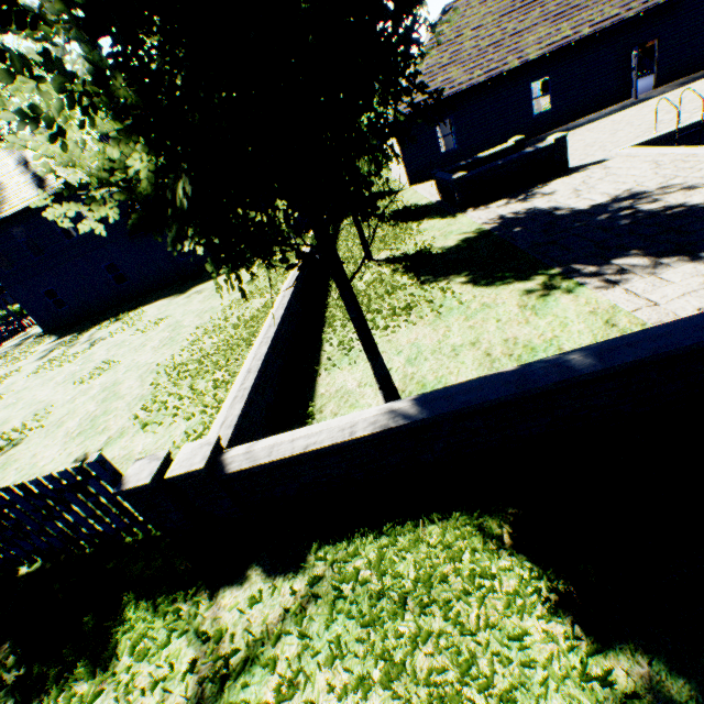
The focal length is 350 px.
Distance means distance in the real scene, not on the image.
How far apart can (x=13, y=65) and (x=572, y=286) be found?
6.36m

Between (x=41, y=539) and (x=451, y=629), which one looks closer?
(x=451, y=629)

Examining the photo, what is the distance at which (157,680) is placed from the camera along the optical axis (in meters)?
2.84

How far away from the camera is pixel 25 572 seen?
454 centimetres

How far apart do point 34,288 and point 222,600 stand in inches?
1154

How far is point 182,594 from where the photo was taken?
131 inches

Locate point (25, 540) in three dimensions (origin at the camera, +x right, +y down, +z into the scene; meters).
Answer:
(-3.98, 2.30, 4.30)

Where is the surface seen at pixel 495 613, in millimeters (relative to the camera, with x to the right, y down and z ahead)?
(995, 1811, 2439)

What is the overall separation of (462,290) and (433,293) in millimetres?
601

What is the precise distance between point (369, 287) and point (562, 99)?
18.4 metres

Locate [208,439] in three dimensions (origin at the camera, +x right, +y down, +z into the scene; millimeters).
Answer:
(-1516, 923, 3717)

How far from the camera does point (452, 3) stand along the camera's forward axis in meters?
20.2

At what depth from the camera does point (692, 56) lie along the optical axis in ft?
57.4

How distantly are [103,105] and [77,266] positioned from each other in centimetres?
2662

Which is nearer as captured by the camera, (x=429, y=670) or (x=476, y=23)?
(x=429, y=670)

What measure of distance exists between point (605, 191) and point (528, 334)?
622 cm

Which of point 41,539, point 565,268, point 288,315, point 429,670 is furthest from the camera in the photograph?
point 288,315

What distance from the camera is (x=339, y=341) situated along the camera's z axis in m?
6.71

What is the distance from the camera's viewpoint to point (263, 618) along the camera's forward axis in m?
2.91

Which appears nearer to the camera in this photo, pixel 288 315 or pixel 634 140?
pixel 288 315

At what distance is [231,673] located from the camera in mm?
2713

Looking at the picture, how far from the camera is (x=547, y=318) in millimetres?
5070

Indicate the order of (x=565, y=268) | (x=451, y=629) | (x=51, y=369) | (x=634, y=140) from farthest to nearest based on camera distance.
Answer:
(x=51, y=369), (x=634, y=140), (x=565, y=268), (x=451, y=629)
